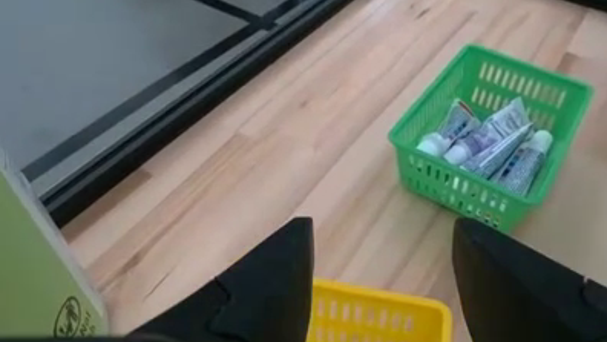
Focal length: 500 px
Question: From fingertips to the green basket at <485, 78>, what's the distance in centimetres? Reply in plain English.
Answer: roughly 37.0cm

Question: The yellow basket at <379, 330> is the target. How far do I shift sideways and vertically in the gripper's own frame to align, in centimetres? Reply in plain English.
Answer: Go 1.1cm to the right and 13.1cm down.

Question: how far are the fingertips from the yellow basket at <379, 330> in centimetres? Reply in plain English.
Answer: The gap is 18.7cm.

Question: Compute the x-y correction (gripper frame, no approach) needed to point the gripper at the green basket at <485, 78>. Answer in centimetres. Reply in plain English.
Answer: It's 11.8cm to the right and 3.1cm down in the gripper's frame.

